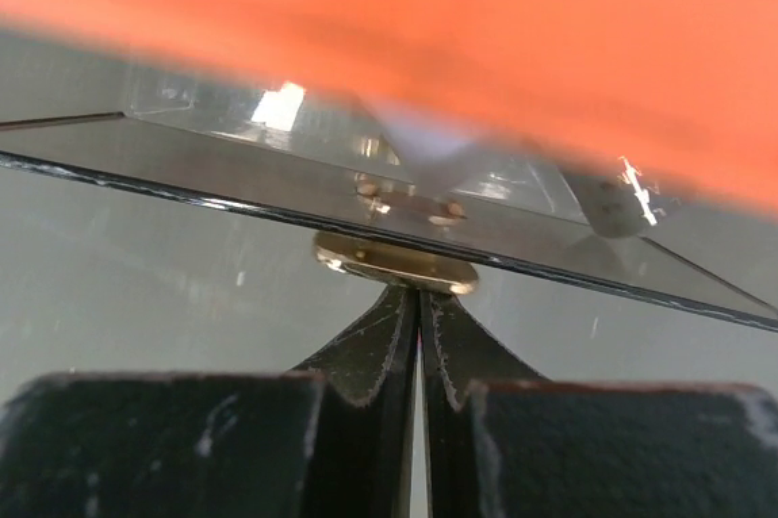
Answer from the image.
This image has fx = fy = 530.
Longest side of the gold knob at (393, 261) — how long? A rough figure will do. 4 centimetres.
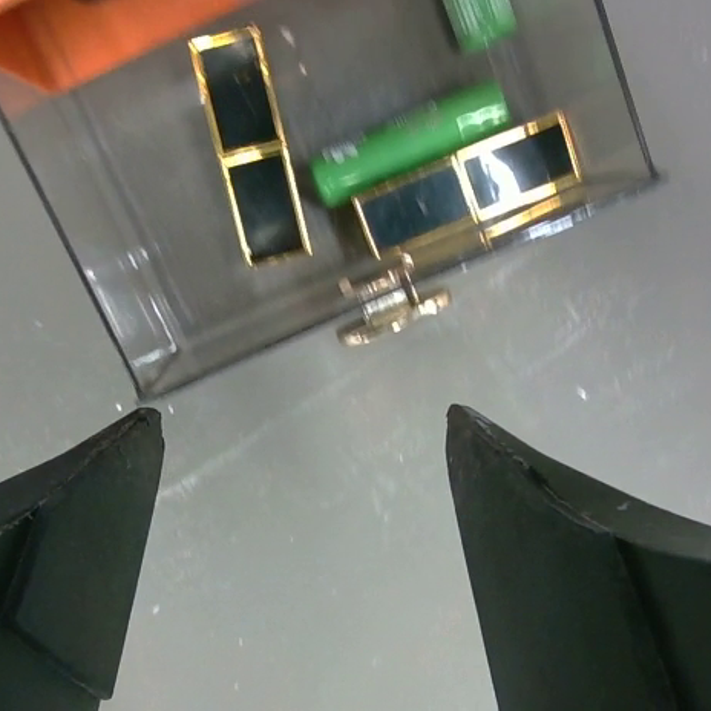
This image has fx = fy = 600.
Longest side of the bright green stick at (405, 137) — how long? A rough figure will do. 7 centimetres.
